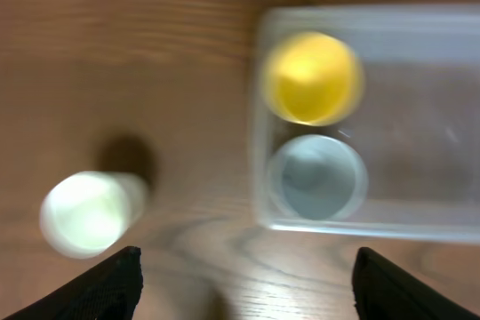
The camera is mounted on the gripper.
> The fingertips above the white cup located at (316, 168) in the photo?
No.
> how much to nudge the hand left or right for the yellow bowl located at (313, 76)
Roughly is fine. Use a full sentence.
Lining my fingers up with the yellow bowl takes a sideways move of 7 centimeters right.
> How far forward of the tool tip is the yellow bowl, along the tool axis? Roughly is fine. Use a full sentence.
The forward distance from the fingertips along the gripper's pointing direction to the yellow bowl is 23 centimeters.
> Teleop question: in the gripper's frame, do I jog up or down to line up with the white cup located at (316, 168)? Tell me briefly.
Move the gripper down.
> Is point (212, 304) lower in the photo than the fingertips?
Yes.
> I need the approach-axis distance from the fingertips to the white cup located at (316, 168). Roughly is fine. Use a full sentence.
Along the tool axis, the white cup located at (316, 168) sits beyond the tool tip by 23 centimeters.
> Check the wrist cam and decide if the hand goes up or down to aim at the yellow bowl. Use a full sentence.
To be aimed dead at the yellow bowl, I should move in my camera view up.
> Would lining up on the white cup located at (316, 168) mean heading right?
yes
